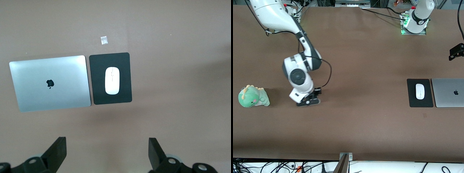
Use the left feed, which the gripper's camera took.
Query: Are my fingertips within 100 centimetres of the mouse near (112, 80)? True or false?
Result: true
